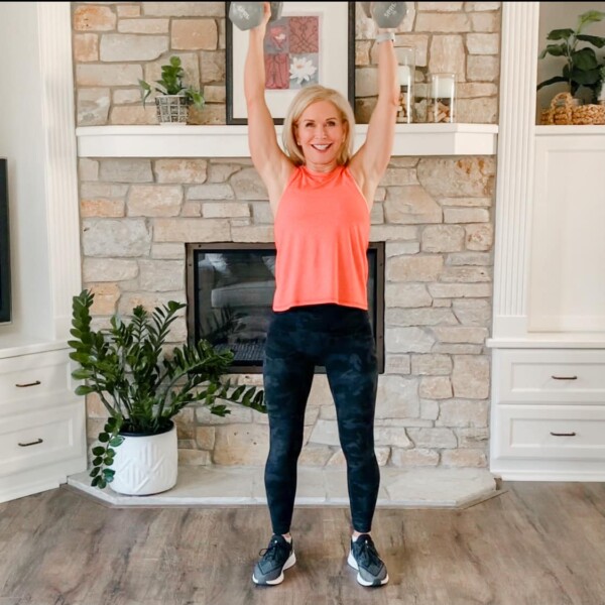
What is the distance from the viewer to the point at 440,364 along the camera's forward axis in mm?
3469

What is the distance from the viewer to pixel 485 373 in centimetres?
347

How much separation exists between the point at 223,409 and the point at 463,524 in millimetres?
1017

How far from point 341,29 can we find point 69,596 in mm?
2250

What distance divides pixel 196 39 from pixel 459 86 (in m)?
1.07

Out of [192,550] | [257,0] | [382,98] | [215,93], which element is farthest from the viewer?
[215,93]

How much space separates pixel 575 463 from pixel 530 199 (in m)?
1.13

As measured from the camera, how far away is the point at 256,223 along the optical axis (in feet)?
11.2

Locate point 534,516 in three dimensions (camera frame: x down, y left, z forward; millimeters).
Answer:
(803, -871, 3086)

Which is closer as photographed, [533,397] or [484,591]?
[484,591]

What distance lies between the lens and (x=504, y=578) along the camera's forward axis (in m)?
2.55

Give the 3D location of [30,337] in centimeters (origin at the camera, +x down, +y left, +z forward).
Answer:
(15, 115, 349)

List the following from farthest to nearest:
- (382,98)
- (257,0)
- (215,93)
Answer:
(215,93) → (382,98) → (257,0)

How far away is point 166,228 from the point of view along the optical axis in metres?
3.42

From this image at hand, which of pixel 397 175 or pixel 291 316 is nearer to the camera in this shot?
pixel 291 316

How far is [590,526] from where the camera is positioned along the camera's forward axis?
2984 mm

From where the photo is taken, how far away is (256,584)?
2.51 metres

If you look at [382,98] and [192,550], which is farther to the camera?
[192,550]

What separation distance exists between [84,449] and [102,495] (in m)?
0.32

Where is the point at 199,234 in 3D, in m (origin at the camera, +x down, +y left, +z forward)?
(-0.28, 0.43, 3.42)

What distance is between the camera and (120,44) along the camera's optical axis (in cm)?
329

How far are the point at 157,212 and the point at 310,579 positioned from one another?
1.62m

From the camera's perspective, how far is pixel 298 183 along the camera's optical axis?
7.80 feet
